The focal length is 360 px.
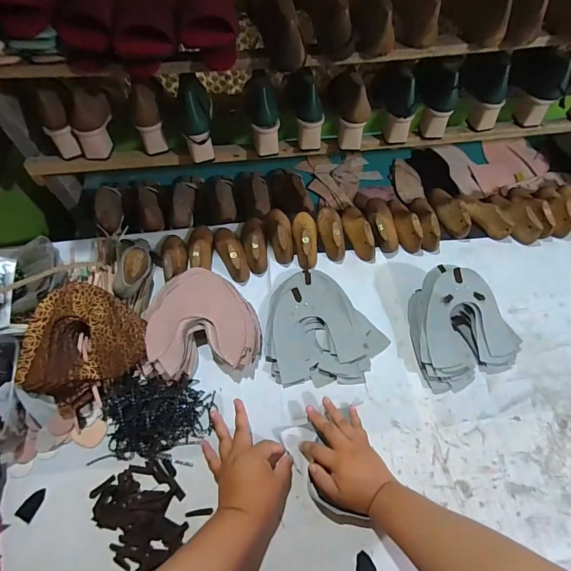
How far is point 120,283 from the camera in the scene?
644mm

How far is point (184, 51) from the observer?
0.554 metres

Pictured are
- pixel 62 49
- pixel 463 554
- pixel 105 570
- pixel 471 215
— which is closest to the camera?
pixel 463 554

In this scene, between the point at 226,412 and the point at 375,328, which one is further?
the point at 375,328

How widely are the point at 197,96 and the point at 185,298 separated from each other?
36.7 cm

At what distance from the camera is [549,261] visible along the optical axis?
739 millimetres

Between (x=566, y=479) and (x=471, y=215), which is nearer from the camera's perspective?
(x=566, y=479)

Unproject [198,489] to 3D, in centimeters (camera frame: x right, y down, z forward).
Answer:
(-13.3, 31.2, 54.6)

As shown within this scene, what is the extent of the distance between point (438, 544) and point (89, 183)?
3.749 ft

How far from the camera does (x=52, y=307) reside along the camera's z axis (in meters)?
0.603

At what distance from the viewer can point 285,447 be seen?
1.874 feet

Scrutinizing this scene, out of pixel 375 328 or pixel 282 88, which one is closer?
pixel 375 328

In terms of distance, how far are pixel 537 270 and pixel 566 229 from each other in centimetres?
12.9

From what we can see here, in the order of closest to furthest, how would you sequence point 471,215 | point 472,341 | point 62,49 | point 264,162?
point 62,49 → point 472,341 → point 471,215 → point 264,162

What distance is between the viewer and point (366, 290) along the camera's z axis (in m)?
0.711

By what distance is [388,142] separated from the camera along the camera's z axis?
0.773 meters

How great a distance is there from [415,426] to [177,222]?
0.673 metres

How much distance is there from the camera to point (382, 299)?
707 millimetres

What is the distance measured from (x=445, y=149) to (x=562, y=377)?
0.742 m

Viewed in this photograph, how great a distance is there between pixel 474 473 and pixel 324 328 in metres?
0.324

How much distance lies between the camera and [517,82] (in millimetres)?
792

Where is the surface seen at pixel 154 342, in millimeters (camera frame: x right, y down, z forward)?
(-220, 95, 600)

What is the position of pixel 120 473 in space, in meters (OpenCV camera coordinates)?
(-0.253, 0.288, 0.549)
